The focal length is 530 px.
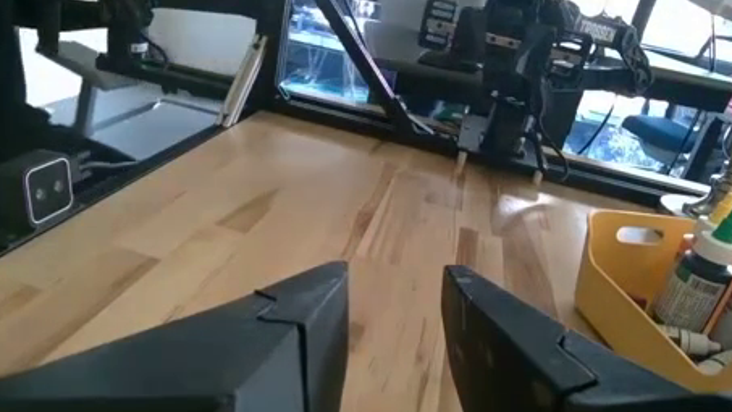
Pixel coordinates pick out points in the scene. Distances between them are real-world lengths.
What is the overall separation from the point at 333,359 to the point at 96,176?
0.478 m

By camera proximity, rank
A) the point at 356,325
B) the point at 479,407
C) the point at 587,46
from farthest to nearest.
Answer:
the point at 587,46
the point at 356,325
the point at 479,407

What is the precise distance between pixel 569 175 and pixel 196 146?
49.9cm

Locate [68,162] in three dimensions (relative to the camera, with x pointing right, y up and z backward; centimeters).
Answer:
(-23.6, 3.4, -40.6)

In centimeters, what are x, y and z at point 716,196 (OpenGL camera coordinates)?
(40.8, 1.1, -61.8)

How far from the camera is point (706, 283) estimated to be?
1.256 feet

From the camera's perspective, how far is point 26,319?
31.4 cm

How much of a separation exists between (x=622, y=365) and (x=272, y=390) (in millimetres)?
43

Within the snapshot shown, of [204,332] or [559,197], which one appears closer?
[204,332]

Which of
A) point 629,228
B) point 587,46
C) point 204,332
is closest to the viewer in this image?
point 204,332

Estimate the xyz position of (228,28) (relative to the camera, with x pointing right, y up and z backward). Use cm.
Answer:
(-21.2, 27.3, -79.5)

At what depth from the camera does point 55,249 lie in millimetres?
382

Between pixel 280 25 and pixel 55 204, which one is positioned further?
pixel 280 25

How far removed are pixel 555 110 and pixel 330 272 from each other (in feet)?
2.366

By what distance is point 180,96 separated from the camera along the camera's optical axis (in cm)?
76.6

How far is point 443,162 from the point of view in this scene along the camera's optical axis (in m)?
0.723

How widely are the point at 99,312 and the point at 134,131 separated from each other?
1.100 feet

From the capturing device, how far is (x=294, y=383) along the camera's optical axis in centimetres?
6.1

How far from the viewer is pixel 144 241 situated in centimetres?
41.4

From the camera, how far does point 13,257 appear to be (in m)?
0.364

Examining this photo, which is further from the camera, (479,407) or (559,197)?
(559,197)

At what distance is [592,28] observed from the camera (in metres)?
0.630

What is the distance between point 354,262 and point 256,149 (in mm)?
253
